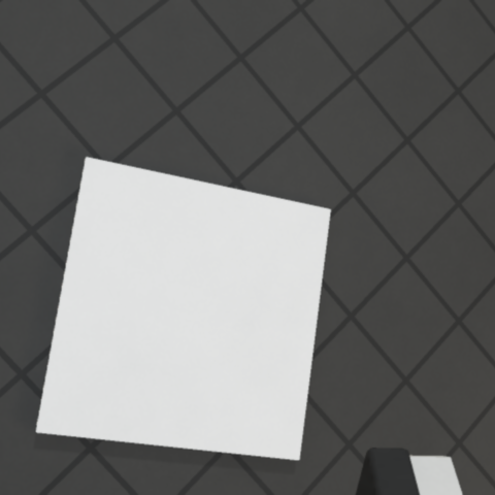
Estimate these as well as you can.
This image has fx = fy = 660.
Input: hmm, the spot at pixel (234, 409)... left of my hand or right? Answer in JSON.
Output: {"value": "right"}
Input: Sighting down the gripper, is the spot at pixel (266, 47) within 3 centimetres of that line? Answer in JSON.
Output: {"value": false}
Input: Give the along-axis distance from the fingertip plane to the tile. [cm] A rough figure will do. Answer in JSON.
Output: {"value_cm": 4}
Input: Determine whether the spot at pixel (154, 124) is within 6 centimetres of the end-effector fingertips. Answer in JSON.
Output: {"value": false}
